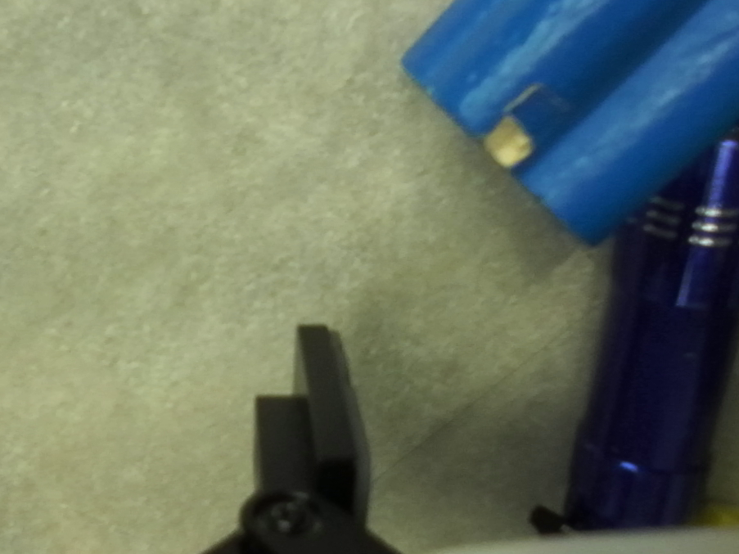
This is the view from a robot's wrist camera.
distance from camera to the dark blue cylinder at (x=676, y=340) - 16.4 cm
camera-to-blue block at (x=617, y=45) distance - 12.6 cm
the spot at pixel (x=26, y=329) depth (from camera) - 16.4 cm
the spot at pixel (x=193, y=453) camera range - 18.3 cm
